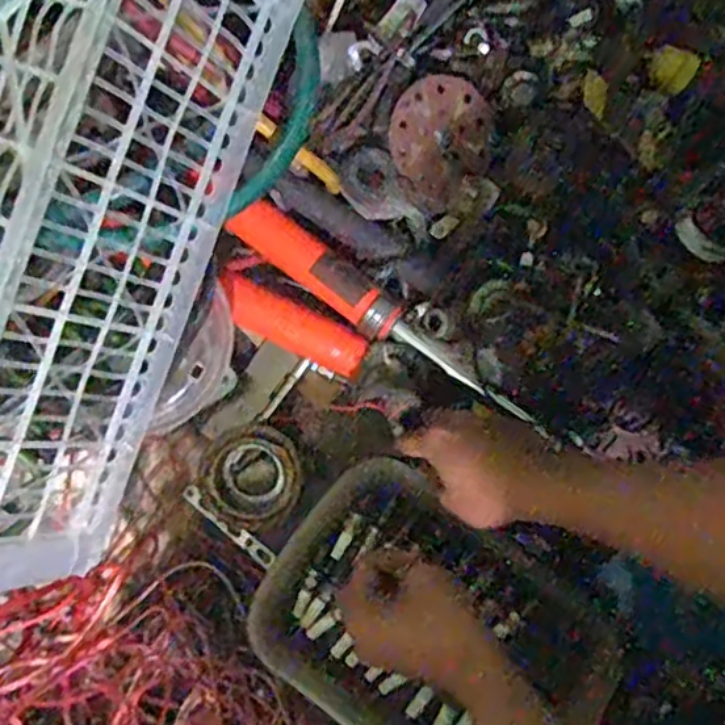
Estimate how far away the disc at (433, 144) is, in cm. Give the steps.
Opposite edges: (437, 73), (437, 213)
Real size ≈ 11.0 cm
Size in pixels = 213 − 73 = 140 px
Focal length ≈ 760 px
Depth = focal length × real size ÷ size in pixels = 760 × 11.0 ÷ 140 = 59.7 cm
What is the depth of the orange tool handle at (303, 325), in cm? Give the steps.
Opposite edges: (221, 282), (366, 354)
Real size ≈ 13.3 cm
Size in pixels = √((366 − 221)² + (354 − 282)²) = 162 px
Depth = focal length × real size ÷ size in pixels = 760 × 13.3 ÷ 162 = 62.4 cm
